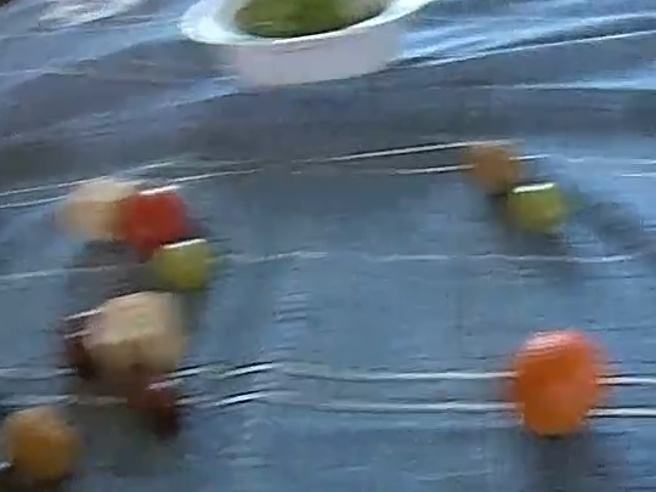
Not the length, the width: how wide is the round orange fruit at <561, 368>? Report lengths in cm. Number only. 2.9
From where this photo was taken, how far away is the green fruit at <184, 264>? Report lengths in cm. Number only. 31.2
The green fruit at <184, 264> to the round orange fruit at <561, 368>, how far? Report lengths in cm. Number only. 16.8
